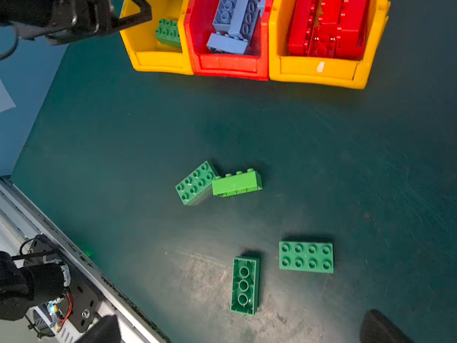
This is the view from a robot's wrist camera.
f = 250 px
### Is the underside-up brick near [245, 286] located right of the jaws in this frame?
yes

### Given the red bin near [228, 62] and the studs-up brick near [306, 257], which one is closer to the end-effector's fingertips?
the studs-up brick

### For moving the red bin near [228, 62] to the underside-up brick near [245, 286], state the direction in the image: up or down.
down

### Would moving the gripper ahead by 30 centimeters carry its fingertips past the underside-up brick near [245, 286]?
yes

